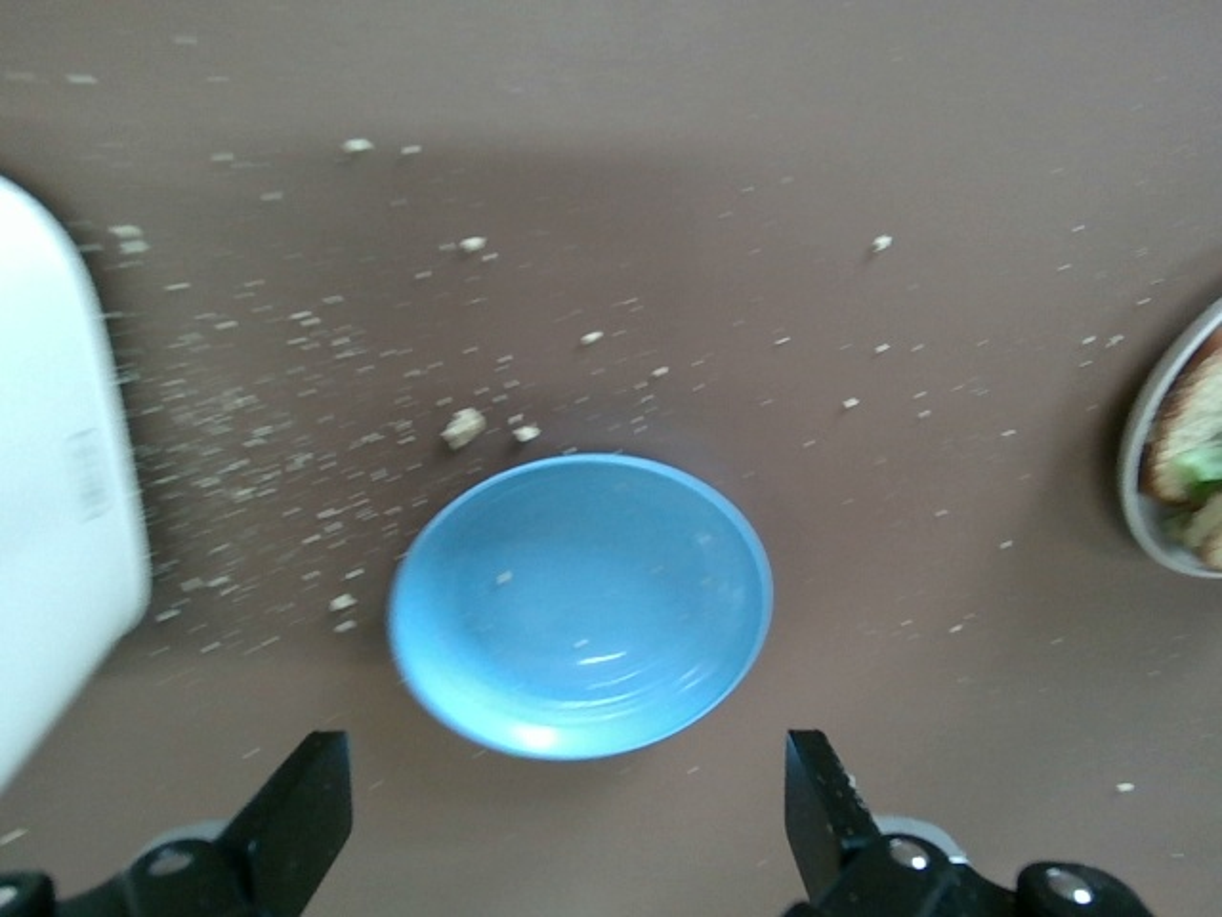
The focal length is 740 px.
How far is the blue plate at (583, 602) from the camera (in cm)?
38.6
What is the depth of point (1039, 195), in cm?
33.9
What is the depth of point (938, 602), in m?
0.448
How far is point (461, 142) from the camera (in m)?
0.299
